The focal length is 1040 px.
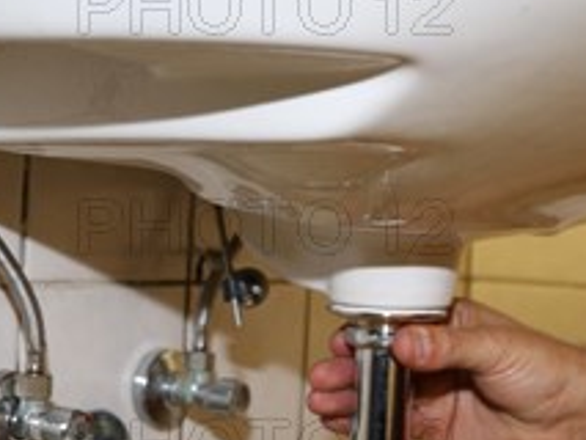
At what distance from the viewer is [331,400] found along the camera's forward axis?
0.70 metres

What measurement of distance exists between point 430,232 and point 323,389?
193 millimetres

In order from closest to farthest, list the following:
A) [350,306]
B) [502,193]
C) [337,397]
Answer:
[502,193]
[350,306]
[337,397]

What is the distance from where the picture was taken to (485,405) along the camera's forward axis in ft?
2.38

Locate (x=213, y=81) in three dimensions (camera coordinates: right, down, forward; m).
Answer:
(-0.03, -0.06, 0.43)

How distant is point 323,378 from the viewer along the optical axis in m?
0.69

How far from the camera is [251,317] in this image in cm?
84

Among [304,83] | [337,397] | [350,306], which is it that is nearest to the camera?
[304,83]

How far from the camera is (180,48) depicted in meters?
0.38

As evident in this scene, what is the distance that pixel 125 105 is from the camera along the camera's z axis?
1.48ft

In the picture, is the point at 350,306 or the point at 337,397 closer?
the point at 350,306

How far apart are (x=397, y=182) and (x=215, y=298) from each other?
35 centimetres

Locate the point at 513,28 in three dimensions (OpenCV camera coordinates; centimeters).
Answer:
(7, -6, 35)

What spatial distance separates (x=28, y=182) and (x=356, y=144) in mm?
324

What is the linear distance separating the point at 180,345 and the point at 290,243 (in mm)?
187

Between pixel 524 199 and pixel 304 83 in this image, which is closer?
pixel 304 83

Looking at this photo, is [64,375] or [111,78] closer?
[111,78]

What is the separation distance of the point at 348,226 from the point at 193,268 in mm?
262

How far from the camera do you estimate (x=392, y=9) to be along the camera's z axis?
34 cm

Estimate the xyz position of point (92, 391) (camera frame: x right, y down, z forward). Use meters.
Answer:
(-0.13, 0.12, 0.70)

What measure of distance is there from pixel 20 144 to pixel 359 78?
0.20 metres

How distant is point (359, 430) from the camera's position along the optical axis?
59 centimetres

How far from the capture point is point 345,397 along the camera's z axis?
27.5 inches
